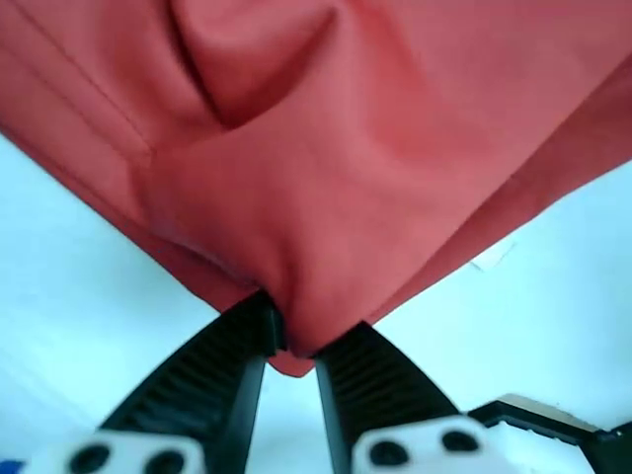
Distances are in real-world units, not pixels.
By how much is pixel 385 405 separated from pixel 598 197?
0.336ft

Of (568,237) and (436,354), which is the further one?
(436,354)

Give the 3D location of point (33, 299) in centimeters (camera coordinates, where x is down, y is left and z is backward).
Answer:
(2.0, 9.3, -14.6)

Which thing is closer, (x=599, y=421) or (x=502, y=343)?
(x=502, y=343)

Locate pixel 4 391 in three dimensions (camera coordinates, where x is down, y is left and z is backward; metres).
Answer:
(0.058, 0.117, -0.166)

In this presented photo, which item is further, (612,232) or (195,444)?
(612,232)

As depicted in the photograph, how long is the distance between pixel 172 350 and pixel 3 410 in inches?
2.94

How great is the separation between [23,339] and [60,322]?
1.6cm

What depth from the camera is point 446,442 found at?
0.252 feet

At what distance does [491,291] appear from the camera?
156 millimetres

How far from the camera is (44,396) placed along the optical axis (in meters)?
0.169

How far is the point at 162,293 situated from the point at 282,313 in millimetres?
51

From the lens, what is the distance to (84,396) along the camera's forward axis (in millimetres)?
170

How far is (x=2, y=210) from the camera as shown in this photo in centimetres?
13.0

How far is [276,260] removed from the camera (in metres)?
0.120

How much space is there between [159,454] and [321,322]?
0.051 m

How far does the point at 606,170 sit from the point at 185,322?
14.2cm

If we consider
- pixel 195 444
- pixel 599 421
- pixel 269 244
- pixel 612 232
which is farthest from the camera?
pixel 599 421

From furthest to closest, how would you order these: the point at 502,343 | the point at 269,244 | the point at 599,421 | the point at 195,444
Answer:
the point at 599,421, the point at 502,343, the point at 269,244, the point at 195,444

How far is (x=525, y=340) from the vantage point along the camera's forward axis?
0.169 metres

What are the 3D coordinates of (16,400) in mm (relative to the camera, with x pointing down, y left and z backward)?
(62, 114, -169)

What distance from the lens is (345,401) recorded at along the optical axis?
8.9cm

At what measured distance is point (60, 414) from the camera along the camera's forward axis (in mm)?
174
